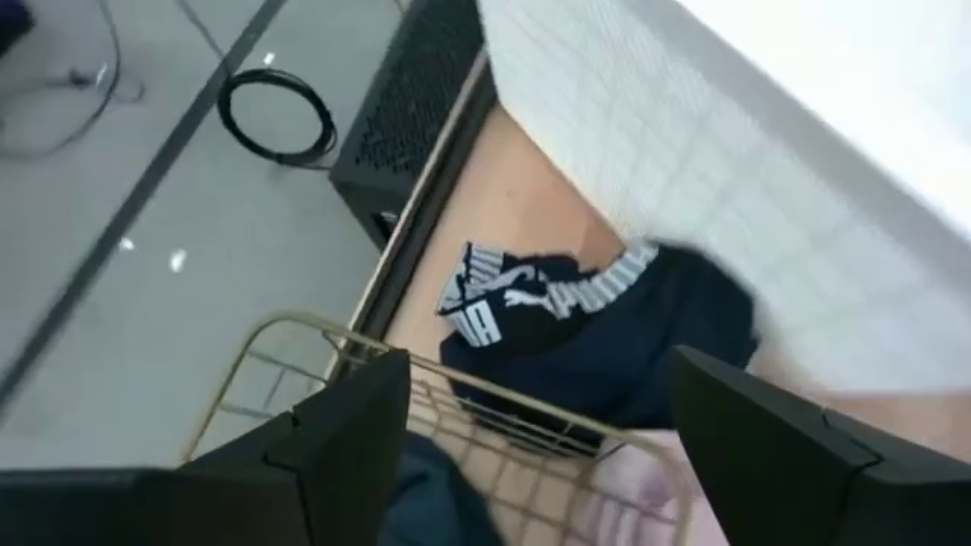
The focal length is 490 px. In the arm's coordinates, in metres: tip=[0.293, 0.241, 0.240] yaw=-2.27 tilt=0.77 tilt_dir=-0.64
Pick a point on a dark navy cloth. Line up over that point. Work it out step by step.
Dark navy cloth: pixel (436, 513)
Going straight down, the gripper lands at: (529, 452)
Error right in the image ≈ -0.056 m
Error up in the image ≈ -0.036 m
Image right, in the arm's axes = (cos(yaw), sin(yaw)) = (cos(-2.27), sin(-2.27)) = (-0.644, -0.765)
Image up, in the arm's axes = (-sin(yaw), cos(yaw)) = (0.765, -0.644)
Move = error right × image right + error up × image up = -0.056 × (-0.644, -0.765) + (-0.036) × (0.765, -0.644) = (0.009, 0.066) m
New position = tip + move = (0.293, 0.241) + (0.009, 0.066) = (0.302, 0.307) m
Length of the move = √(0.009² + 0.066²) = 0.067 m
Already lined up (within 0.02 m)? 0.067 ≥ 0.02, so no
